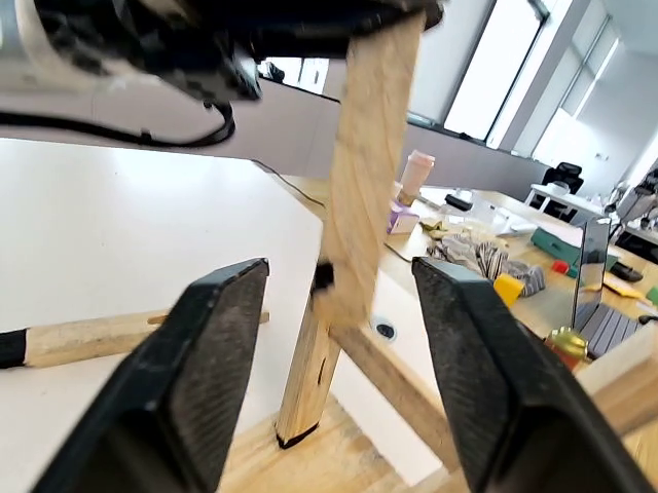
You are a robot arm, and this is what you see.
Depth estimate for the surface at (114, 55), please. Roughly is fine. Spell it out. one hundred twenty-two millimetres
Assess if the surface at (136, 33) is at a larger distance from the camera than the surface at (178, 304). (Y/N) Y
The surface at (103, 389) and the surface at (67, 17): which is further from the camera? the surface at (67, 17)
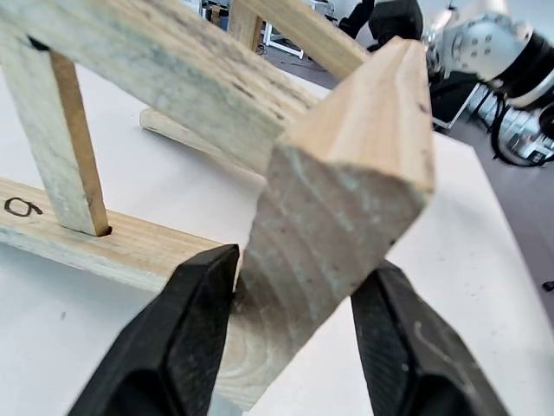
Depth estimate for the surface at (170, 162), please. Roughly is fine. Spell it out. two hundred sixty-three millimetres
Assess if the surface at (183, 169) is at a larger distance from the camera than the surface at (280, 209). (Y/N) Y
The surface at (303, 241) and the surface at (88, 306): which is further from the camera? the surface at (88, 306)
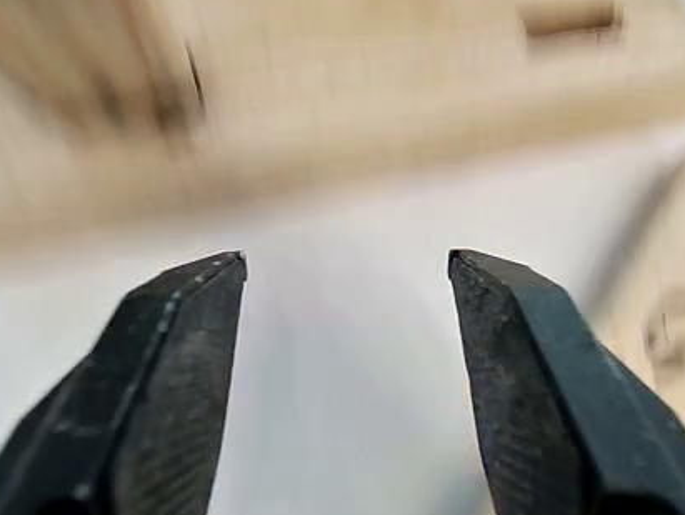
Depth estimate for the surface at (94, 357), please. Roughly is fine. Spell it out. sixty-three millimetres
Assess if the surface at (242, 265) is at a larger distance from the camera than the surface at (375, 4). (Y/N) N
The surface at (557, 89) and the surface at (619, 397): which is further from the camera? the surface at (557, 89)
